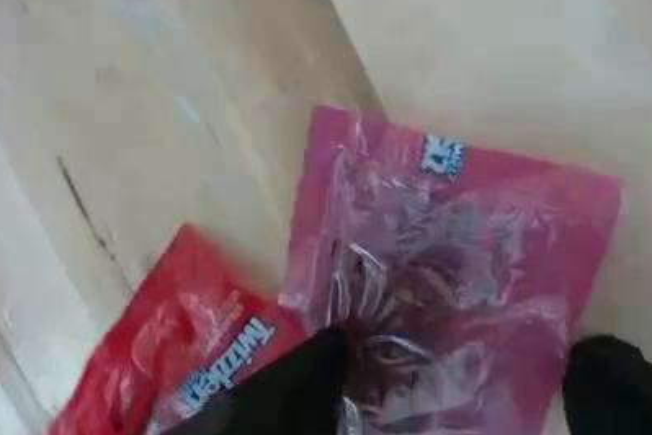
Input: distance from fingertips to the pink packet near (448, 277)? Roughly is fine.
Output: 22 millimeters
